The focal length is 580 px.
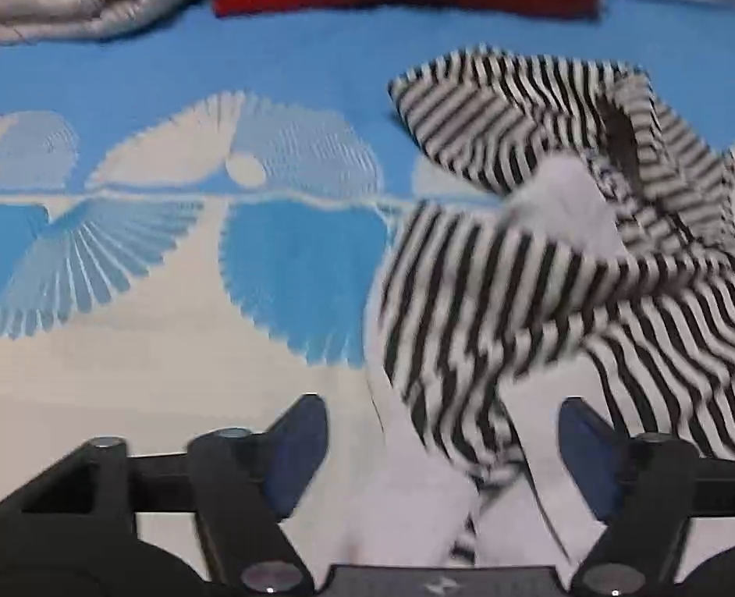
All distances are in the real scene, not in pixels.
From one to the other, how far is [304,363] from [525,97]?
34.1 cm

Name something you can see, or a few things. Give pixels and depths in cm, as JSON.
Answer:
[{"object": "striped hoodie", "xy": [619, 276], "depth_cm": 35.5}, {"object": "bed", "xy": [150, 59], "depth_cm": 65.6}]

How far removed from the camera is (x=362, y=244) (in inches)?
16.96

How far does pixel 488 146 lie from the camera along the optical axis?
48.9cm

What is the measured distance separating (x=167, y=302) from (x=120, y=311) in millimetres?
35

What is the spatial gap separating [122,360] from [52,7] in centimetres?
62.2

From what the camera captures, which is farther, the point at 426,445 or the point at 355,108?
the point at 355,108

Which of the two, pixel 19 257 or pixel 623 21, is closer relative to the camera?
pixel 19 257

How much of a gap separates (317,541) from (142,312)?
0.664ft

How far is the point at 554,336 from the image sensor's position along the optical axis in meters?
0.34

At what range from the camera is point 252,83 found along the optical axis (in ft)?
1.98

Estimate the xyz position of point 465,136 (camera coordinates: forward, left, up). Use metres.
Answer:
(0.501, -0.083, 0.141)

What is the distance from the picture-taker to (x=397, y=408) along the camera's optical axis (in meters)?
0.34

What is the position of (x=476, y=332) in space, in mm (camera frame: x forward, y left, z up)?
(352, -64, -21)

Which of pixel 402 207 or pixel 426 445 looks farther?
pixel 402 207

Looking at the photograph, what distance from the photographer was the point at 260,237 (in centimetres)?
43.8

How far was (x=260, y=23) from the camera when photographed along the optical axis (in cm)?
71.6

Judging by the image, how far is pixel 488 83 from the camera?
1.800 feet
